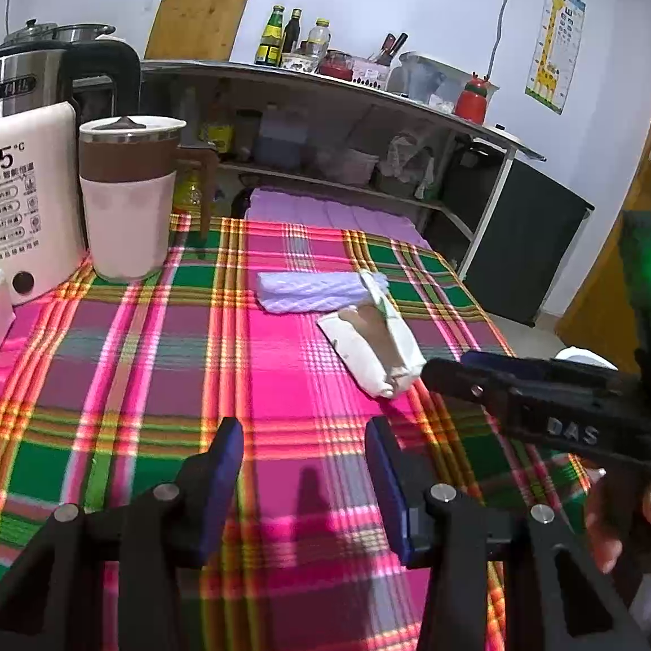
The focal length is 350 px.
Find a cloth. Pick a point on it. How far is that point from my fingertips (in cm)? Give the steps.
Where the fingertips would meet: at (301, 426), depth ≈ 13.1 cm
Cloth: at (280, 292), depth ≈ 26.8 cm
Ahead = object depth − fingertip depth = 26.8 − 13.1 = 13.7 cm
Right of the fingertips ≈ -1.7 cm
Down from the fingertips ≈ -6.8 cm
Distance = √(ahead² + right² + down²) = √(13.7² + (-1.7)² + (-6.8)²) = 15.4 cm
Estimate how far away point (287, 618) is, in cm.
11.8
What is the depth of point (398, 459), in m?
0.093
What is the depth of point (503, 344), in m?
0.318
